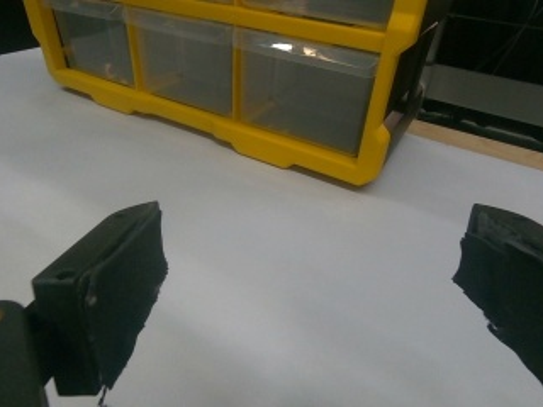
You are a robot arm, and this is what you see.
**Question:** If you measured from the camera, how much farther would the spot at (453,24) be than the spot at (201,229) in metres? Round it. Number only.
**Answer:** 1.27

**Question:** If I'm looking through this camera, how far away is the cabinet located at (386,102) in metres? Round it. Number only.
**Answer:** 0.26

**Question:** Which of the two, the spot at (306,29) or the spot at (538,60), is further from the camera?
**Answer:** spot at (538,60)

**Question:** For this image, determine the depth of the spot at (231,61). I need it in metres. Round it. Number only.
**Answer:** 0.31

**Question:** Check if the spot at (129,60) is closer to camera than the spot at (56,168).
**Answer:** no

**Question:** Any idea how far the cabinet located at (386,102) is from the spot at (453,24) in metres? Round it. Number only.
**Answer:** 1.59

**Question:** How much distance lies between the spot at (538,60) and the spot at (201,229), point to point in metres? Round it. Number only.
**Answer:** 1.69

